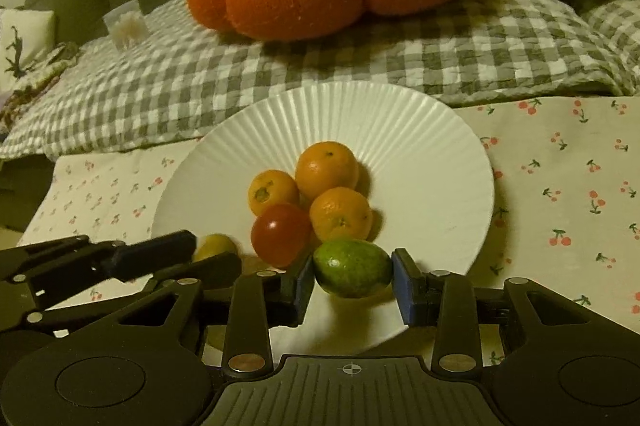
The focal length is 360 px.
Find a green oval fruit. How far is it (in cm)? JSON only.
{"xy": [352, 268], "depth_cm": 12.7}
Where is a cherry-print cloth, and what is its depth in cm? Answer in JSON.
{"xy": [618, 176], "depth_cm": 20.0}
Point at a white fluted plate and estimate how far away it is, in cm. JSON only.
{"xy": [400, 122], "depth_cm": 24.6}
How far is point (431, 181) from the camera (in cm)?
21.2
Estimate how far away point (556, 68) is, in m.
0.248
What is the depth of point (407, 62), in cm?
29.0
